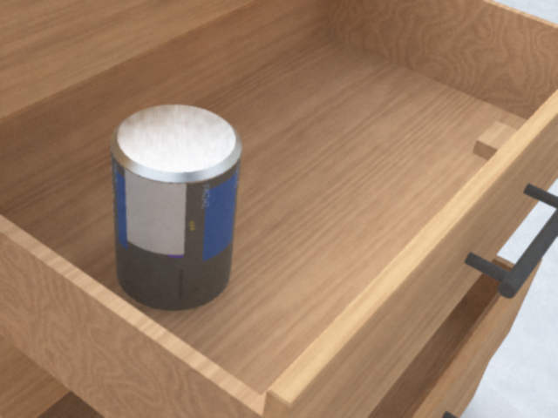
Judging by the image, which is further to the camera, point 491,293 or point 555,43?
point 491,293

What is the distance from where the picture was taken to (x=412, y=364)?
788mm

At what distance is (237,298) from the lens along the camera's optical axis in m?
0.485

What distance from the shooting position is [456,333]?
2.713 ft

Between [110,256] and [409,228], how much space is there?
8.52 inches

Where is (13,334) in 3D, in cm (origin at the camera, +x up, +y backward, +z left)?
(-7.3, -43.4, 15.3)

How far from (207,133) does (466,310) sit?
51.3cm

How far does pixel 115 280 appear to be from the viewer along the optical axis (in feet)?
1.592

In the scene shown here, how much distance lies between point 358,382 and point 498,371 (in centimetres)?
153.3

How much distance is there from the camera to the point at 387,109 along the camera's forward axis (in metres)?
0.682

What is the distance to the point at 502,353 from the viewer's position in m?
1.835

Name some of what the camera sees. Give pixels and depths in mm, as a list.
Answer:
- block (493, 140): 634 mm
- can (174, 205): 410 mm

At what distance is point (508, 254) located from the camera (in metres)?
2.120

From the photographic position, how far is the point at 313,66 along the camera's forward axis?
728 mm

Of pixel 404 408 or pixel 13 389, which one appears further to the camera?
pixel 404 408

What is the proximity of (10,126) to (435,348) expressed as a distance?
0.510 m

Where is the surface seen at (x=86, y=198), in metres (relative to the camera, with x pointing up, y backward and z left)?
(0.008, -0.544, 0.139)
